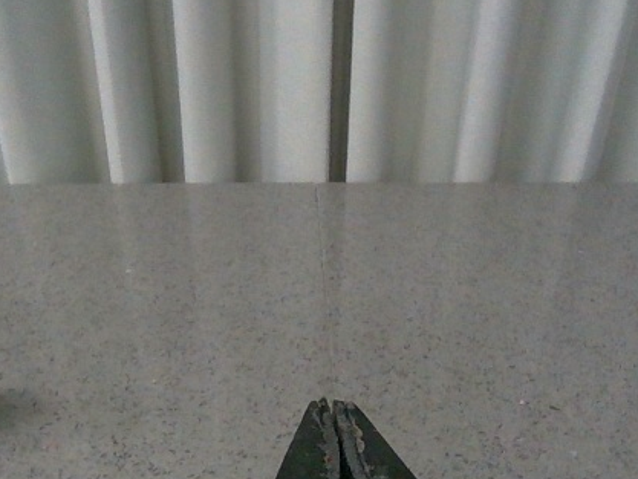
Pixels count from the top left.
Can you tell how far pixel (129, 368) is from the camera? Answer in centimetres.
About 36.7 centimetres

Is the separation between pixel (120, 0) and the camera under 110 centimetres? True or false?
True

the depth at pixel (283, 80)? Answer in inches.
About 24.9 inches

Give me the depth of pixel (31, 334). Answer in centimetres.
About 39.4 centimetres

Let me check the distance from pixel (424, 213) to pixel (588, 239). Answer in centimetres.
About 14.3 centimetres

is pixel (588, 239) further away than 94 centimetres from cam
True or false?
False

